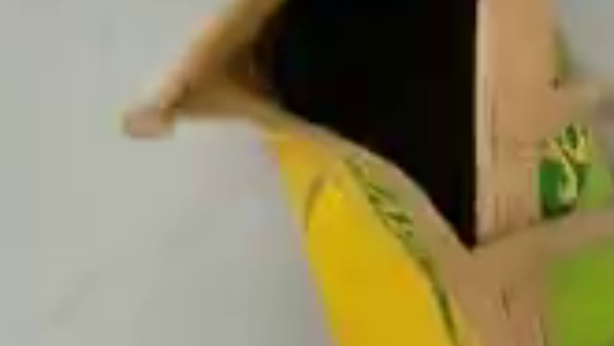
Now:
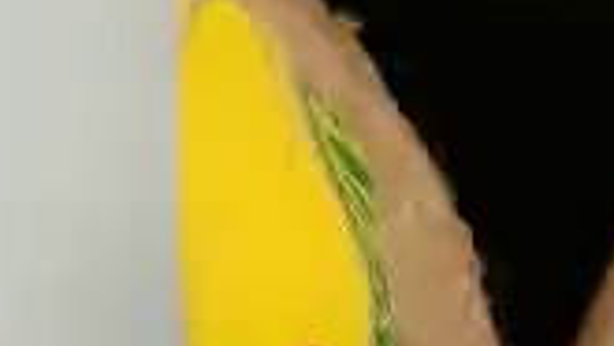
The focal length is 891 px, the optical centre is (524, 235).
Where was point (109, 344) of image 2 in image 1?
out of view
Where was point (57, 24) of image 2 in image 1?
[232, 257]
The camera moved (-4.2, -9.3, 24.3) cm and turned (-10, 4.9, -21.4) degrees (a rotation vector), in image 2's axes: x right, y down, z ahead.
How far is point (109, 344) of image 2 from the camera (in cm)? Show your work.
In image 1: out of view, so can't triangulate
Depth by eye ≈ 40.7 cm
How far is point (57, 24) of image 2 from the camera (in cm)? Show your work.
In image 1: (232, 257)
Lens distortion: small
Corrected for the turn = (232, 257) rotated by (10, -4.9, 21.4) degrees = (182, -27)
Shift in x = 182 − 57 = 125 px
Pixels from centre = 182 − 524 = -342 px
Depth = (focal length × move right − pixels from centre × move ahead) ÷ shift = (891 × (-4.2) − (-342) × 24.3) ÷ 125 = (-3742.2 − (-8310.6)) ÷ 125 = 4568.4 ÷ 125 = 36.5 cm
